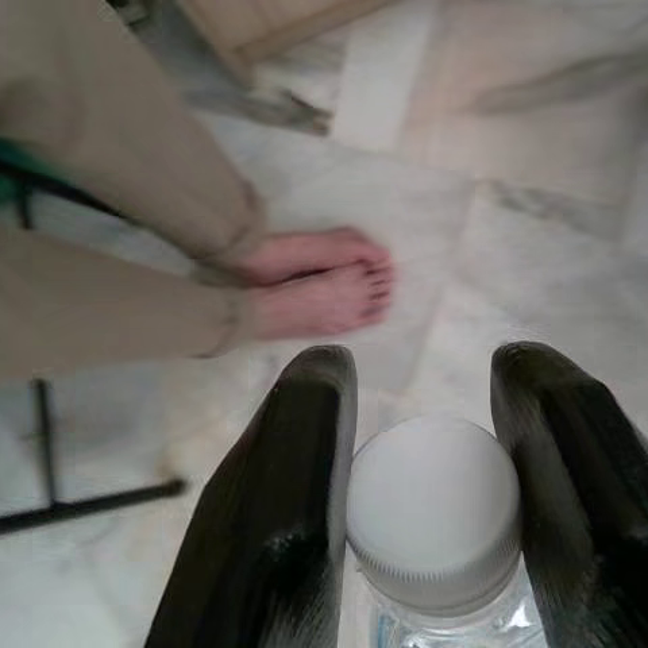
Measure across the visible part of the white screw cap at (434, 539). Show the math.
True size ≈ 2.9 cm
Opposite edges: (434, 416), (434, 613)
Size in pixels = 613 − 416 = 197 px
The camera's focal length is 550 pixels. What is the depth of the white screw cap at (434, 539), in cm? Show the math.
Distance = focal length × true size ÷ size in pixels = 550 × 2.9 ÷ 197 = 8.1 cm
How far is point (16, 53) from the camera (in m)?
0.35
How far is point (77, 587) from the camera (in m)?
0.79
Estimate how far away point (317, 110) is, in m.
0.84
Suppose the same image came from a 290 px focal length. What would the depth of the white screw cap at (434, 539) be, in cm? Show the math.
Distance = focal length × true size ÷ size in pixels = 290 × 2.9 ÷ 197 = 4.3 cm
